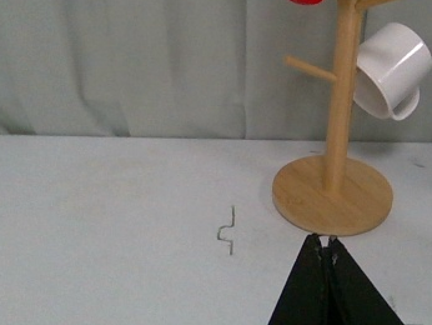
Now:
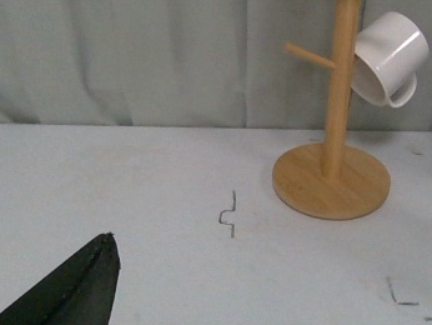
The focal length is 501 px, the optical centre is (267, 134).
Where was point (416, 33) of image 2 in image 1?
[419, 44]
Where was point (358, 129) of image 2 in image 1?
[360, 140]
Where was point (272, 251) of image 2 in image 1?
[272, 270]
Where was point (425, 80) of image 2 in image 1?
[428, 91]
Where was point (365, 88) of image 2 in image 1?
[367, 100]
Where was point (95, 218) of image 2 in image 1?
[90, 233]
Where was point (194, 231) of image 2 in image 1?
[191, 248]
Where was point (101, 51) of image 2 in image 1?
[97, 62]
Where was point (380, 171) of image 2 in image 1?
[382, 185]
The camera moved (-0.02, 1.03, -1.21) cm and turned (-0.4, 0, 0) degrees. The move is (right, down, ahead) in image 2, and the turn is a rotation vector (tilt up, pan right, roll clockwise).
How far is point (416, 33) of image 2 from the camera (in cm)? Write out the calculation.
Same point in image 1: (419, 44)
Lens distortion: small
Corrected for the turn = (419, 44) rotated by (0.4, 0, 0) degrees = (419, 40)
Disparity in y = 40 - 33 = 7 px, too small to triangulate
Estimated depth ≈ 47.3 cm
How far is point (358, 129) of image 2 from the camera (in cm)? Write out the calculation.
Same point in image 1: (360, 140)
Lens distortion: small
Corrected for the turn = (360, 140) rotated by (0.4, 0, 0) degrees = (360, 137)
Disparity in y = 137 - 129 = 8 px, too small to triangulate
Estimated depth ≈ 63.7 cm
